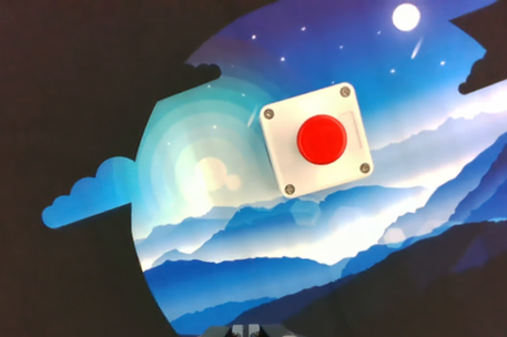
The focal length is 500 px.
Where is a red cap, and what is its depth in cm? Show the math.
Position in the image: (322, 140)
Edge pixels: (322, 114), (322, 164)
Apparent size = 164 - 114 = 50 px
Physical size: about 3.3 cm
Depth = focal length * physical size / apparent size = 500 * 3.3 / 50 = 33.0 cm
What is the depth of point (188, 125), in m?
0.428
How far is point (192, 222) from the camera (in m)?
0.436
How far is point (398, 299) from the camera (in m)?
0.442
